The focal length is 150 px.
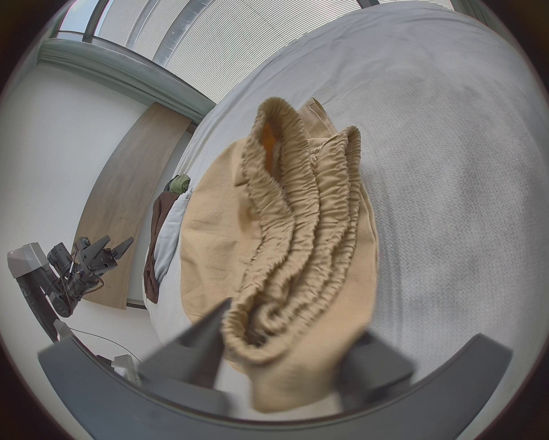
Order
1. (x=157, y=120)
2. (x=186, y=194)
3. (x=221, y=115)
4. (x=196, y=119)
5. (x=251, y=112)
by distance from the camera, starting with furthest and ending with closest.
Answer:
1. (x=196, y=119)
2. (x=157, y=120)
3. (x=221, y=115)
4. (x=186, y=194)
5. (x=251, y=112)

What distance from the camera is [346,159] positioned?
0.080 meters

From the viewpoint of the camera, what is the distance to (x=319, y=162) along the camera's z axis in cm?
8.0

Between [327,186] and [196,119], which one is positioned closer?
[327,186]

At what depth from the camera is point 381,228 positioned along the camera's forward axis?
3.20 inches

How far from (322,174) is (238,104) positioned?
0.529 m

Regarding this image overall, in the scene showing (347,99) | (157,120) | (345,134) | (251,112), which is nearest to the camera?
(345,134)

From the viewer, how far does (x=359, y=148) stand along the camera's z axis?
79 mm

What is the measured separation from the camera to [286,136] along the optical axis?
0.082 meters

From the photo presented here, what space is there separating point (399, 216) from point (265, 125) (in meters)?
0.099

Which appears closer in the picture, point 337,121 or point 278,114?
point 278,114

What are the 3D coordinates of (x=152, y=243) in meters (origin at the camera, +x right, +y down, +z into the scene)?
(-0.412, 0.080, 0.412)

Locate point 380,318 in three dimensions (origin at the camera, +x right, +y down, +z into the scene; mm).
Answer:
(62, 57, 64)

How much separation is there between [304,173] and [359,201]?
0.037 metres

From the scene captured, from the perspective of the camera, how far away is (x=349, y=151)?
8.0 cm

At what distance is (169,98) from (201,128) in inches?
18.16

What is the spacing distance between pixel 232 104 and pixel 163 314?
739 mm

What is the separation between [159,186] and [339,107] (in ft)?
3.674

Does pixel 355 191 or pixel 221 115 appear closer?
pixel 355 191

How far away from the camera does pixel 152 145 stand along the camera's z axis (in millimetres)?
823

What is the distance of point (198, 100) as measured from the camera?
0.909 metres

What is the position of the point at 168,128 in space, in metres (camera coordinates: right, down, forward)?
(-0.846, -0.734, 0.919)

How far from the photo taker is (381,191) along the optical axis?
0.086m
